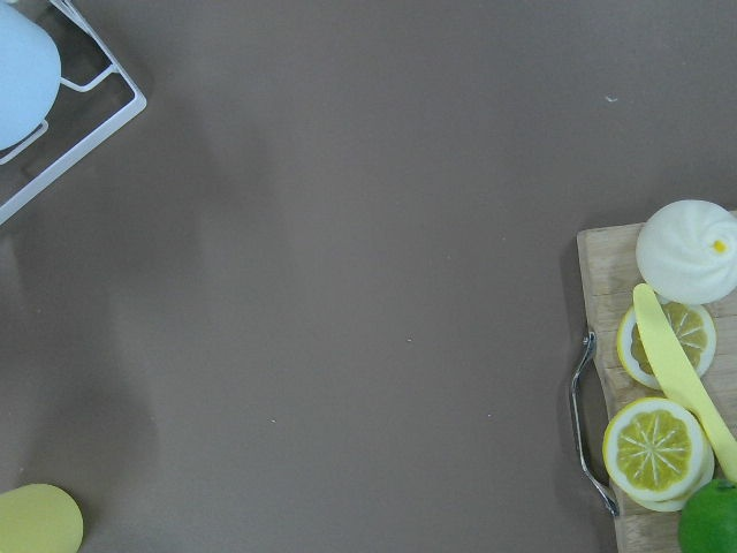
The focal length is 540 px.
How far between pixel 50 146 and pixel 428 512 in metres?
0.338

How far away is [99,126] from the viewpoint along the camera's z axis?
34.7 cm

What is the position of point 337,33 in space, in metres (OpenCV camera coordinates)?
(-0.020, -0.158, 0.345)

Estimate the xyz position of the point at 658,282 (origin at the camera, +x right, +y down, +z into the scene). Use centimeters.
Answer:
(16.3, 0.2, 30.3)

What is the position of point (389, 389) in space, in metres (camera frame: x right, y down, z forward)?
(0.013, 0.070, 0.340)

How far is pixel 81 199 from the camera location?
34.8cm

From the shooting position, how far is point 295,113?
1.132ft

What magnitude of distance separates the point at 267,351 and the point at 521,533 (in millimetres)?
196

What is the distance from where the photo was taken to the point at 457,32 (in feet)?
1.126

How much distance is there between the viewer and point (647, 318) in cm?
31.5

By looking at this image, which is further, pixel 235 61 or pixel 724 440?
pixel 235 61

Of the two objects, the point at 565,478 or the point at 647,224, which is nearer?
the point at 647,224

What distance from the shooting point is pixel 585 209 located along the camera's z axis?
0.339 metres

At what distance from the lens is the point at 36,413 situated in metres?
0.345

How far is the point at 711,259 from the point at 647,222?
0.039 metres

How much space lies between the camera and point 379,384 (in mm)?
340

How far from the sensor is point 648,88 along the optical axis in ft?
1.115

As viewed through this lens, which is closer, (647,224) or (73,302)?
(647,224)

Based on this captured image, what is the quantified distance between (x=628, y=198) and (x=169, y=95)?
30.1cm

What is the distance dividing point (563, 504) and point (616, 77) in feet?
0.891

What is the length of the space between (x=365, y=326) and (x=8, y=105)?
0.220 m
